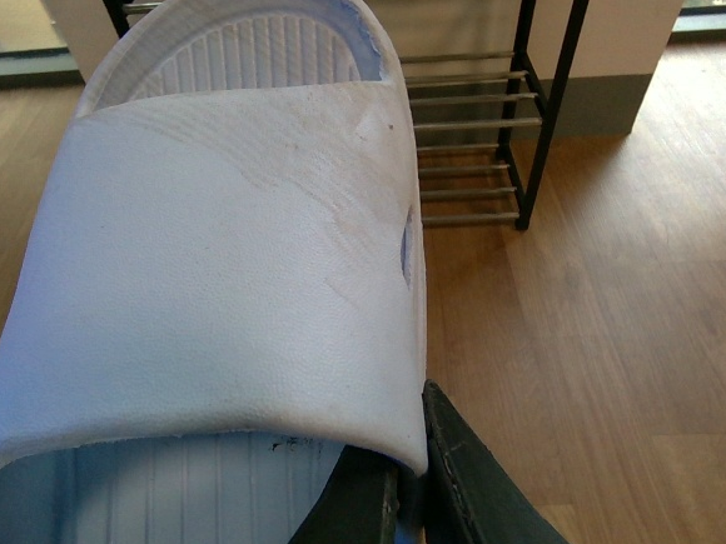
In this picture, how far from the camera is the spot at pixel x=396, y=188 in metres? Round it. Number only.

0.09

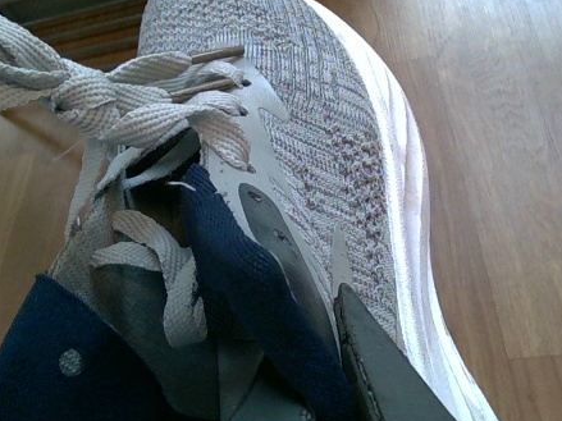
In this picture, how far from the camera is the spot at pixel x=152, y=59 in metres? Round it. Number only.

0.13

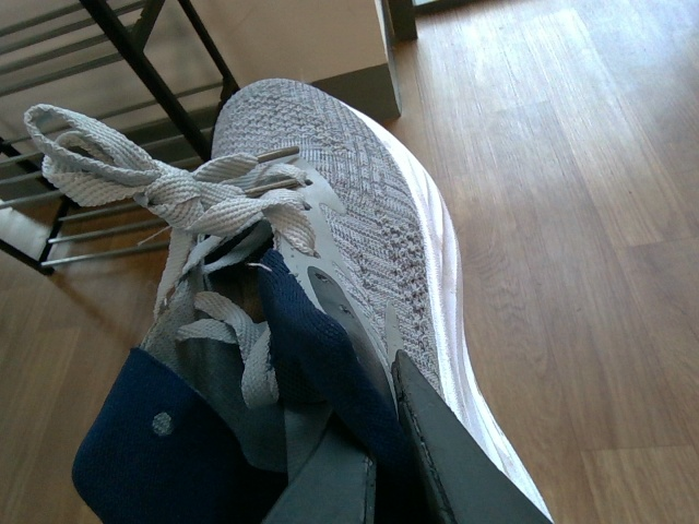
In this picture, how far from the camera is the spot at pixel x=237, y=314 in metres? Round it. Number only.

0.11

